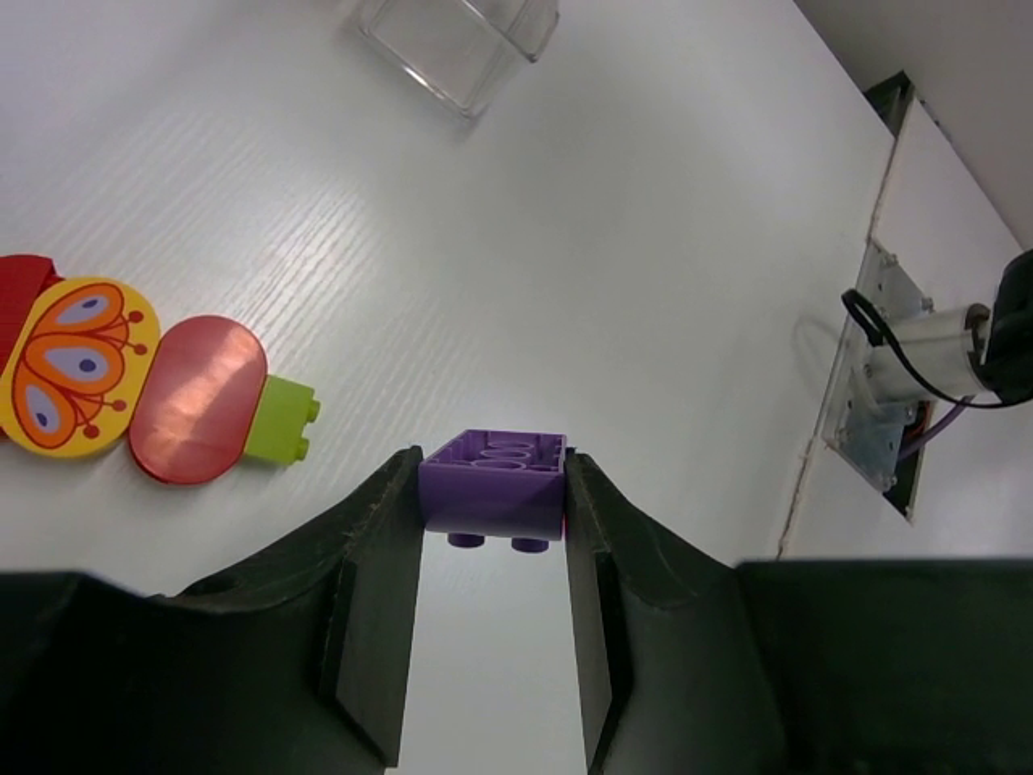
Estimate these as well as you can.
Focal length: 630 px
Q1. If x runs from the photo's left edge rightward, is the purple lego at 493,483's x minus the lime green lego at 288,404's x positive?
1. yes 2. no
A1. 1. yes

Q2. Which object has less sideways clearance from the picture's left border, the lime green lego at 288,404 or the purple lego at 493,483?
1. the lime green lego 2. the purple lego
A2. 1. the lime green lego

